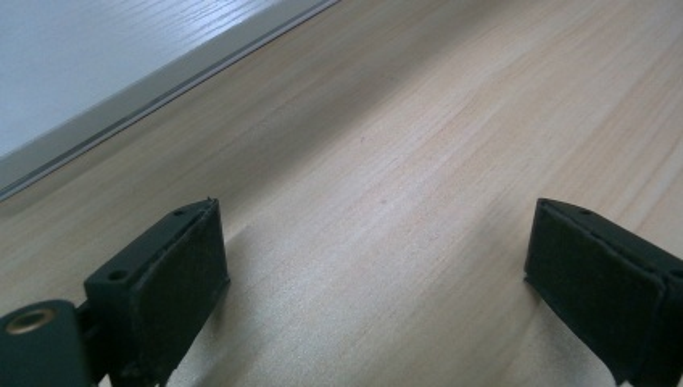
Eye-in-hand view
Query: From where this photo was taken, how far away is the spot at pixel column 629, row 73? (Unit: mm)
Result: I'd say 139 mm.
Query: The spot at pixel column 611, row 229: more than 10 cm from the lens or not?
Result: no
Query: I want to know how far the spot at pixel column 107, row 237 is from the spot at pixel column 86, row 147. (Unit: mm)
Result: Roughly 38 mm in a straight line.
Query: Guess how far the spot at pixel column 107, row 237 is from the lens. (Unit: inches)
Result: Looks like 4.1 in.
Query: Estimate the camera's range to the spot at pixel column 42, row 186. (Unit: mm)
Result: Looks like 113 mm.
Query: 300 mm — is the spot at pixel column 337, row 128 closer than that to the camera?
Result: yes
